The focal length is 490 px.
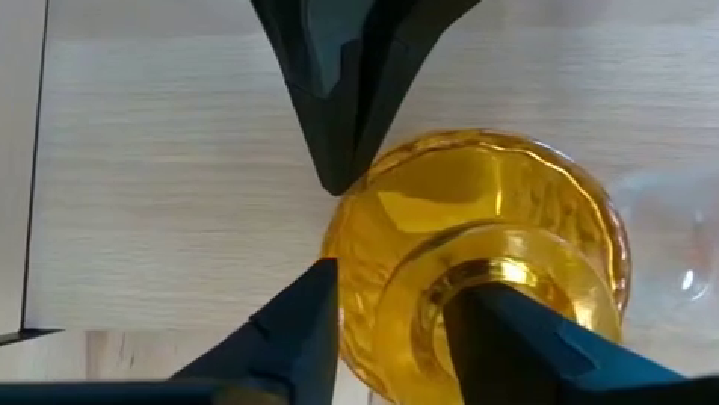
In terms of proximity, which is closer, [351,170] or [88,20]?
[351,170]

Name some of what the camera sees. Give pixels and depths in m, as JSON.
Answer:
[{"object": "amber vase", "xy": [479, 277], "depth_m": 0.094}]

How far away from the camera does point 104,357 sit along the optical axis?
0.242m

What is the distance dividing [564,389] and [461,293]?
0.036 metres

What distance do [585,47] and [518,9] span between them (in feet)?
0.100

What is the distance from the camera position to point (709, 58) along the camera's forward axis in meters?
0.194

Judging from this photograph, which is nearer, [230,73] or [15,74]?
[230,73]

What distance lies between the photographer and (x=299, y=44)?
0.125 meters

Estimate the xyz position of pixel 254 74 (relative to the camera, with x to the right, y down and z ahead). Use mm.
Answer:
(-44, -53, 203)

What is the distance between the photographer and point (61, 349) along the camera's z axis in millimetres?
243

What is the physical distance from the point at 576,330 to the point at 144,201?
0.177 meters

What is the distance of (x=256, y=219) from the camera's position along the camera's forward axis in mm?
198

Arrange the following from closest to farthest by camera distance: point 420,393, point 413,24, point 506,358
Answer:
point 506,358 < point 420,393 < point 413,24

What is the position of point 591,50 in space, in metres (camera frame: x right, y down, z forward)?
(0.093, -0.061, 0.197)

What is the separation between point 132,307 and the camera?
0.647 feet

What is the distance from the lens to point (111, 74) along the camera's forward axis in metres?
0.206

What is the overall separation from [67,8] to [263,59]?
9.1 centimetres

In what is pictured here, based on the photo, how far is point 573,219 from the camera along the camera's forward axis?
11.7 centimetres
